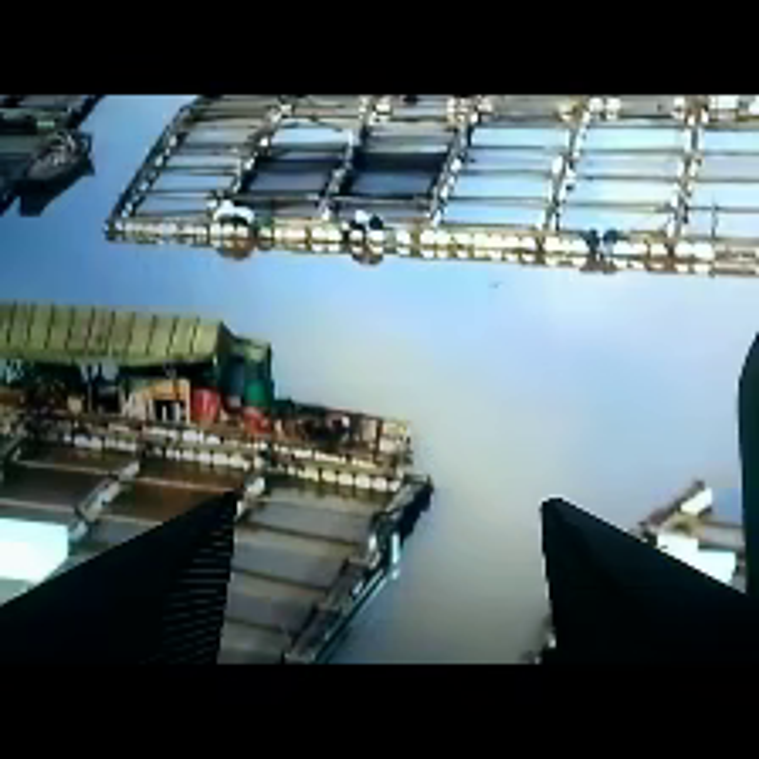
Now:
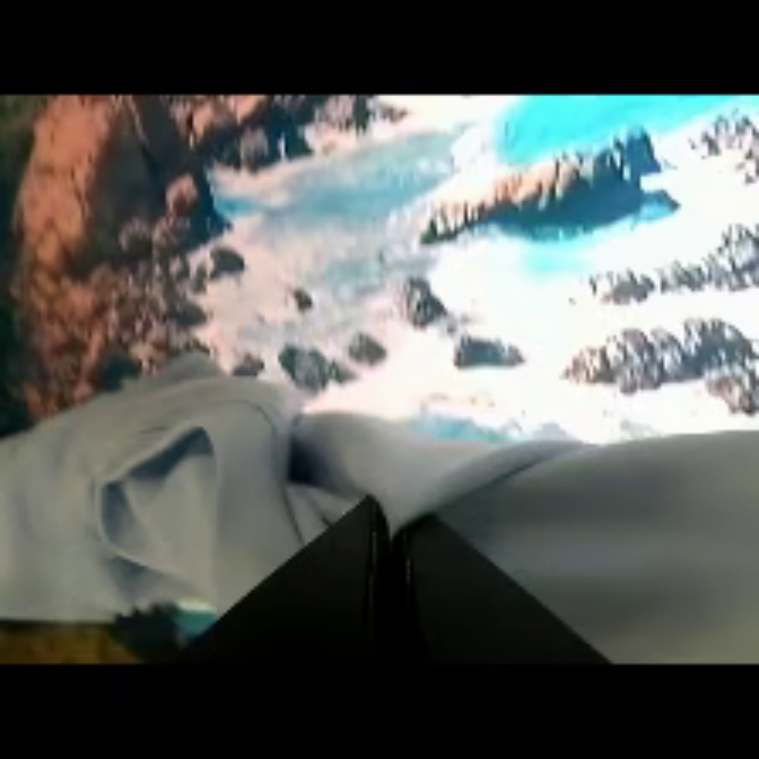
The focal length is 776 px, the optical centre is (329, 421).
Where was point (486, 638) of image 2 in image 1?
on the gripper
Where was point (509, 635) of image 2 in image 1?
on the gripper
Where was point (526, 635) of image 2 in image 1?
on the gripper
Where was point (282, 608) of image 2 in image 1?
on the gripper
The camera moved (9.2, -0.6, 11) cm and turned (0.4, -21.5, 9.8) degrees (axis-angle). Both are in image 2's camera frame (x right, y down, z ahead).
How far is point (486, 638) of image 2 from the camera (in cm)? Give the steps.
In image 1: it moves with the camera, so can't triangulate
Estimated depth ≈ 10.9 cm
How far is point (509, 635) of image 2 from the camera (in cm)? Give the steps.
In image 1: it moves with the camera, so can't triangulate
Estimated depth ≈ 10.9 cm
